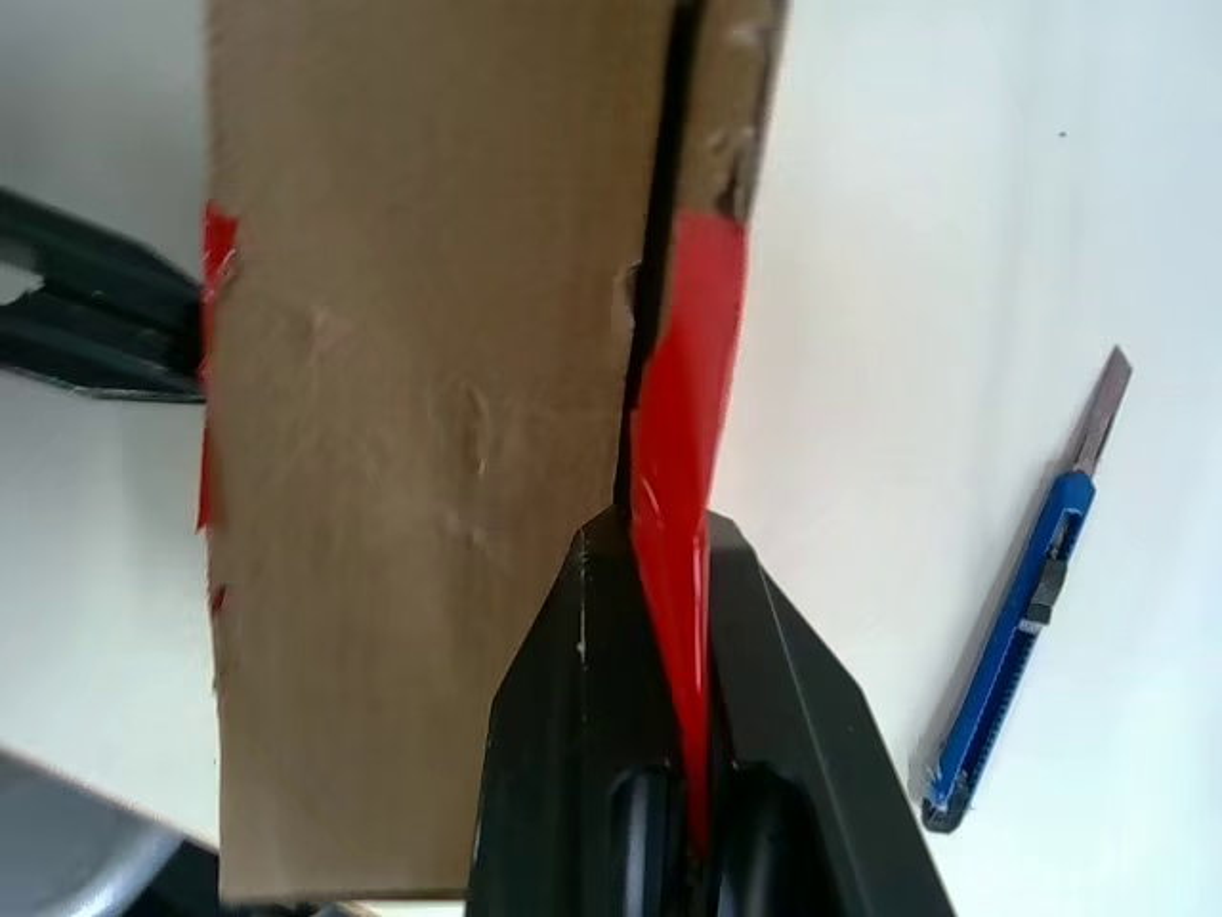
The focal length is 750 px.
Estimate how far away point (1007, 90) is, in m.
0.21
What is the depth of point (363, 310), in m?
0.10
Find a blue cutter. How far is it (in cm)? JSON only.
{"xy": [1024, 616], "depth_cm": 23.0}
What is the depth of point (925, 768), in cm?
23.5
